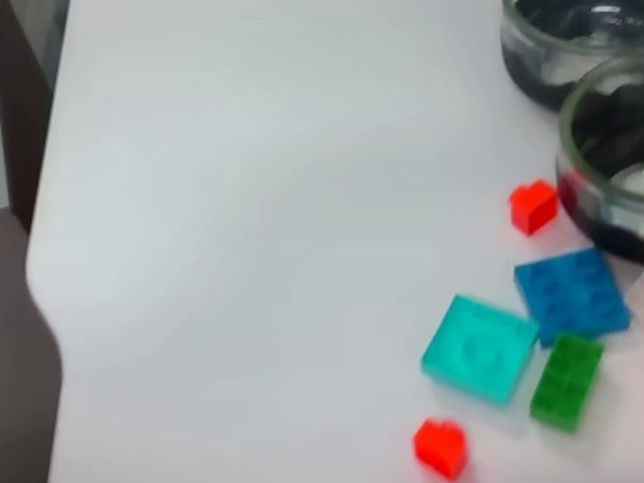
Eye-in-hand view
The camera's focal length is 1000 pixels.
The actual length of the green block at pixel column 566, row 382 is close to 1.3 in.
